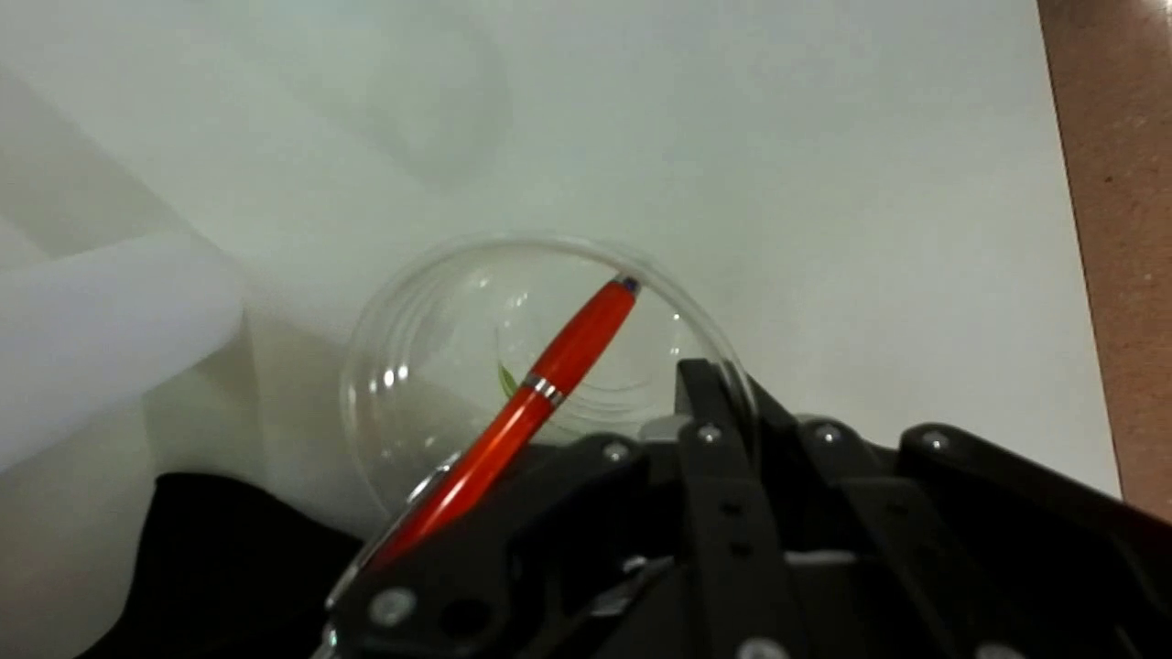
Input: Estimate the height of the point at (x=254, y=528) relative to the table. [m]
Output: 0.019
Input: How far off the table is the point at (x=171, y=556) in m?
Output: 0.027
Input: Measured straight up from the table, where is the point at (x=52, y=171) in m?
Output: 0.000
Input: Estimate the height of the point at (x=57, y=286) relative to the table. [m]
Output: 0.067
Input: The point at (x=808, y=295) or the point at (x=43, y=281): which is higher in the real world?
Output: point at (x=43, y=281)
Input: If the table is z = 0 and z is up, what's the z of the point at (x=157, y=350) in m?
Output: 0.053
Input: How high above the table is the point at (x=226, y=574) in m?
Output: 0.033
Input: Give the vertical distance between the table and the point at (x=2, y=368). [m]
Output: 0.105
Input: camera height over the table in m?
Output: 0.256
